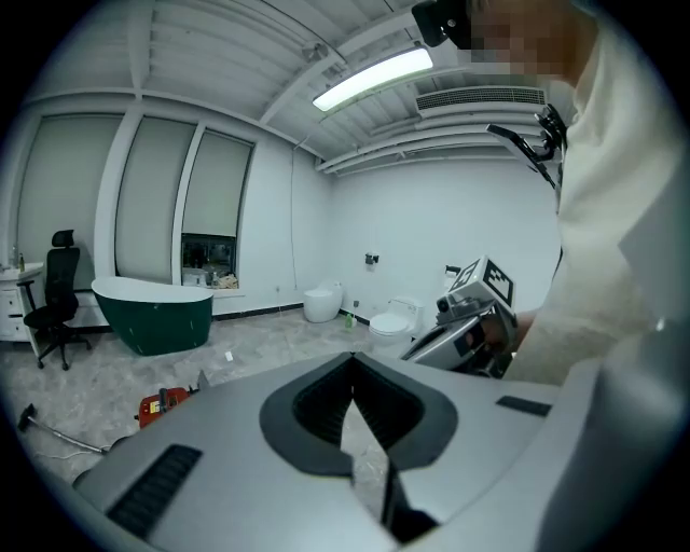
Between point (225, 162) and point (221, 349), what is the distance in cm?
237.7

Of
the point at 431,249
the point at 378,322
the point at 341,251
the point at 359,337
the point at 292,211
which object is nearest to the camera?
the point at 378,322

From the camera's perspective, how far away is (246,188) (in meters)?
1.87

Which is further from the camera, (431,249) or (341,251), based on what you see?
(341,251)

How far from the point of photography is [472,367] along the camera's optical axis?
0.15 metres

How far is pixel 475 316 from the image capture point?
15.4 centimetres

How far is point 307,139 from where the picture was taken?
213.5 centimetres

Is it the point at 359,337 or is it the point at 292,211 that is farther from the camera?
the point at 292,211

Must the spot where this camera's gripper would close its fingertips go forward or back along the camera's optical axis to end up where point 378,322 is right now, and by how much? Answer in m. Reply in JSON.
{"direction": "forward", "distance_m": 1.500}

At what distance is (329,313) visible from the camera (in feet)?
8.12

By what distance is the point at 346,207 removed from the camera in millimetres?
2697

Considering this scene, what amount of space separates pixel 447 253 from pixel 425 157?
1.33 m

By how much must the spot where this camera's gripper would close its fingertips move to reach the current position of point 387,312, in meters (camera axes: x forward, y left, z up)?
(1.841, -0.474, -0.391)

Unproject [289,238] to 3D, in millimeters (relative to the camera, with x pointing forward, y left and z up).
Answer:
(2503, 946, 600)

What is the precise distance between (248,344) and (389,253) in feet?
6.91

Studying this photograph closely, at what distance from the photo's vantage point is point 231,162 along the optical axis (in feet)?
5.61

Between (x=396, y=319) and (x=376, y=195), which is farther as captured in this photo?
(x=376, y=195)

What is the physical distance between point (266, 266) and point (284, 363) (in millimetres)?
1474

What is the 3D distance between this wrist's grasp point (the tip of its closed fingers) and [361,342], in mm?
2073

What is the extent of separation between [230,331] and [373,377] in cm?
226.2

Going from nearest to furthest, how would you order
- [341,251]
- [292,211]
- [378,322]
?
1. [378,322]
2. [292,211]
3. [341,251]

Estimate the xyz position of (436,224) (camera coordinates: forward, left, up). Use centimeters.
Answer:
(184.0, -108.9, 63.8)

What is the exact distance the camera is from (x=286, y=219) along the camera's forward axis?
7.860 ft

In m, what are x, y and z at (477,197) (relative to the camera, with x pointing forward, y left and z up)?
(1.513, -1.505, 0.918)

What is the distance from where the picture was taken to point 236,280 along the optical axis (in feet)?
6.67

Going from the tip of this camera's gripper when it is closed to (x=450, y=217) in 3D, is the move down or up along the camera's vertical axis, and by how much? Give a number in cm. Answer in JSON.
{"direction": "up", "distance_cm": 76.6}

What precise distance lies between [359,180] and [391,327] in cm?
234.2
